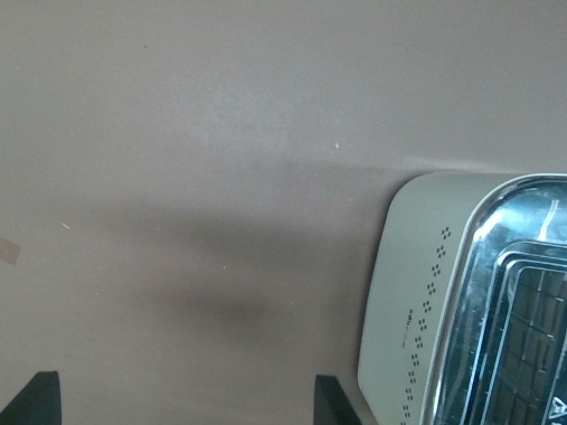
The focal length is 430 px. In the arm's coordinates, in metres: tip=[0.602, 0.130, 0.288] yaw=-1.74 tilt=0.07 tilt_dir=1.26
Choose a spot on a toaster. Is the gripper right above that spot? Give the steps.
Toaster: at (466, 355)
Where the gripper would land: (226, 255)
Offset right in the image: about 0.158 m
Offset up in the image: about -0.032 m
Image right, in the arm's axes = (cos(yaw), sin(yaw)) = (cos(-1.74), sin(-1.74)) = (-0.168, -0.986)
Image up, in the arm's axes = (-sin(yaw), cos(yaw)) = (0.986, -0.168)
Move = offset right * image right + offset up * image up = 0.158 * (-0.168, -0.986) + (-0.032) * (0.986, -0.168) = (-0.058, -0.150) m
New position = tip + move = (0.602, 0.130) + (-0.058, -0.150) = (0.544, -0.020) m
Length of the move = sqrt((-0.058)^2 + (-0.150)^2) = 0.161 m
Lined up (within 0.02 m)? 0.161 >= 0.02, so no
